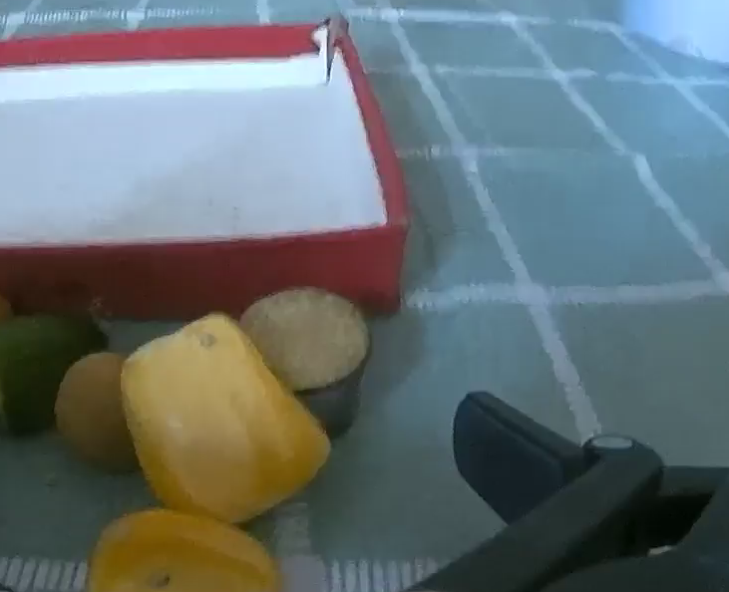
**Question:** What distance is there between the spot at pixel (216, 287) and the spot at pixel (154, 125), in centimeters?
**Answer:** 14.8 centimeters

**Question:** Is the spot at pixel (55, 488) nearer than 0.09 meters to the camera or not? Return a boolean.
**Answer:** false

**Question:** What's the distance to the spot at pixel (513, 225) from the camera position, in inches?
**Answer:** 12.0 inches

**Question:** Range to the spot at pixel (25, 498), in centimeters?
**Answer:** 17.8 centimeters

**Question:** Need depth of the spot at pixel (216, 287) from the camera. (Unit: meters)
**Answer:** 0.233 meters

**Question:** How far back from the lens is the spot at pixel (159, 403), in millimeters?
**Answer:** 168 millimeters

